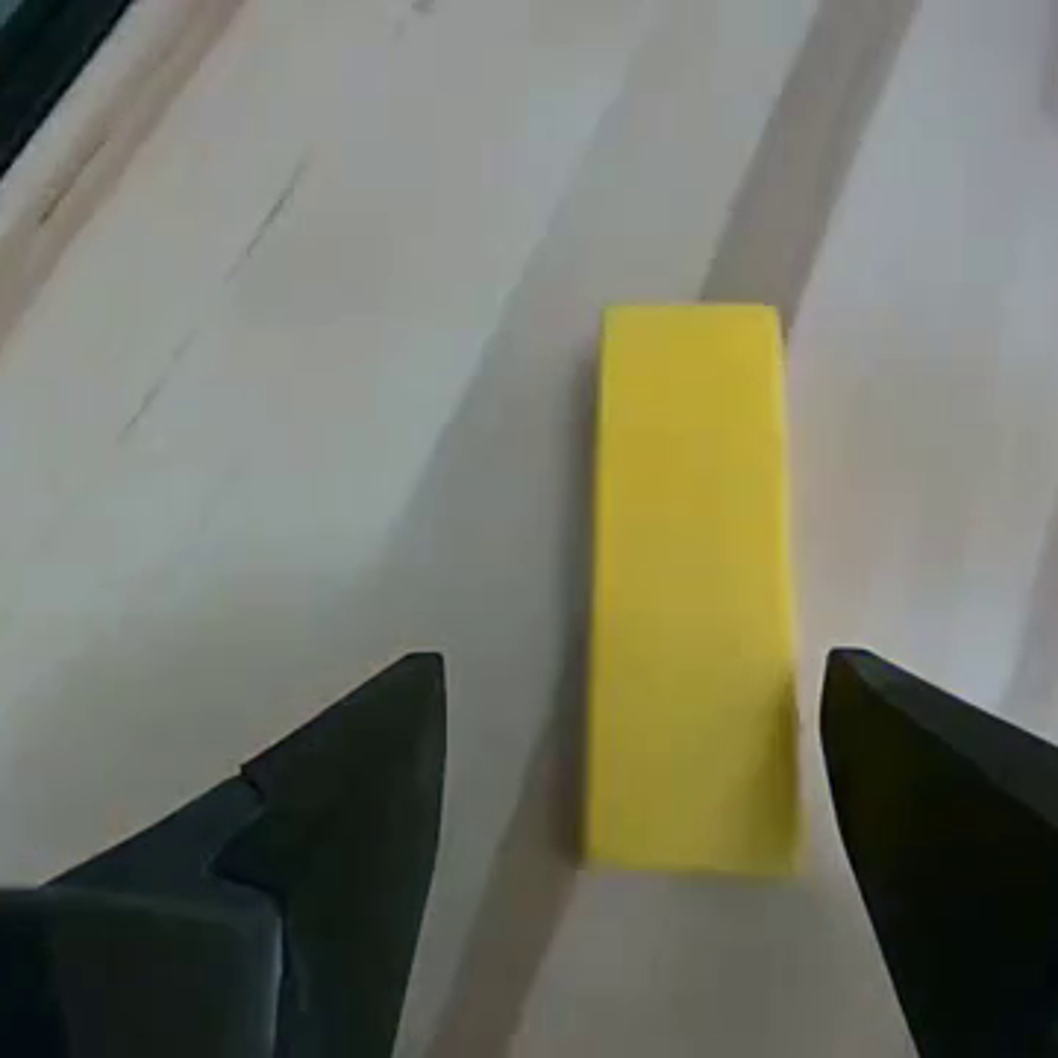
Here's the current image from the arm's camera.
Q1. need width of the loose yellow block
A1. 2.4 cm

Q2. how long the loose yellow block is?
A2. 7.3 cm

